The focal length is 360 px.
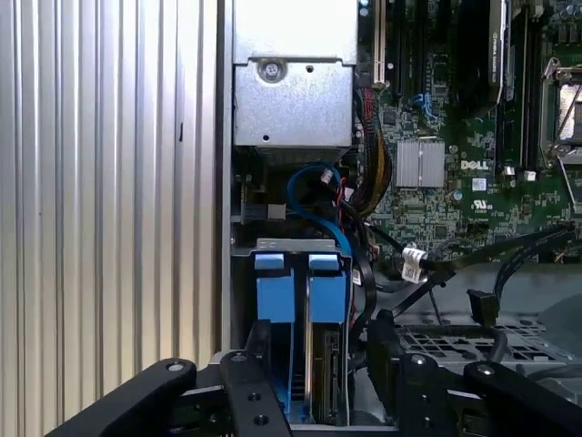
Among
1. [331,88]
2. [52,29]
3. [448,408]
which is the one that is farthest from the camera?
[52,29]

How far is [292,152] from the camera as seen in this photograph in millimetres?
206

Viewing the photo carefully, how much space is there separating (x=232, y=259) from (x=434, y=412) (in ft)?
0.45

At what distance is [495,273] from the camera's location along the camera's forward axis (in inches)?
13.89

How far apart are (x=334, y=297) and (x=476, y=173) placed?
0.22 meters

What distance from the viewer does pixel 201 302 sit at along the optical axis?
1.175 feet

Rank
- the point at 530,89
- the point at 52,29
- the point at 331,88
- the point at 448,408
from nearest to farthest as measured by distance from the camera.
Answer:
the point at 448,408, the point at 331,88, the point at 530,89, the point at 52,29

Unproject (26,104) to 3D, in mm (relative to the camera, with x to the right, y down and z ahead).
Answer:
(-261, -116, 350)

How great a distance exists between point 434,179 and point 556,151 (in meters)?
0.12

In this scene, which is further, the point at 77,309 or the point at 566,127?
the point at 77,309

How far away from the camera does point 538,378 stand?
9.04 inches

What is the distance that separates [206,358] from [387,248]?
0.687 feet

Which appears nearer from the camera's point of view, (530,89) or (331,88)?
(331,88)

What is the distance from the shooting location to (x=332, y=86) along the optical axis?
0.19 m

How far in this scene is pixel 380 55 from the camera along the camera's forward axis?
31.7 centimetres

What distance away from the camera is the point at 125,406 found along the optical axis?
0.277 feet

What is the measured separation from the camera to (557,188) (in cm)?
33.6

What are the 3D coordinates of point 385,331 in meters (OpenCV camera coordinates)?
(0.036, 0.042, 0.137)

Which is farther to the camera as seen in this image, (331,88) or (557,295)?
(557,295)

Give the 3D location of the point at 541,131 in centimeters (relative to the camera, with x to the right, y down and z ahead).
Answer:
(23.3, -8.4, 33.1)

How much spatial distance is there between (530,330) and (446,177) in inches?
6.39

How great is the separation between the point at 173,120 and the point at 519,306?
1.278ft

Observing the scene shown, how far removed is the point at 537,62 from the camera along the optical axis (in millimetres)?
323
